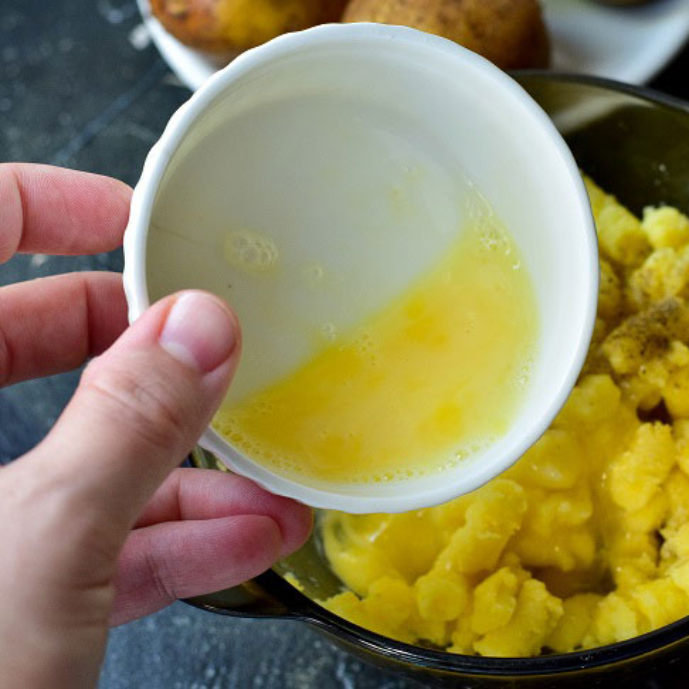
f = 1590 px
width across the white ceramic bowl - 96 millimetres.
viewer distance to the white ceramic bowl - 328 millimetres.
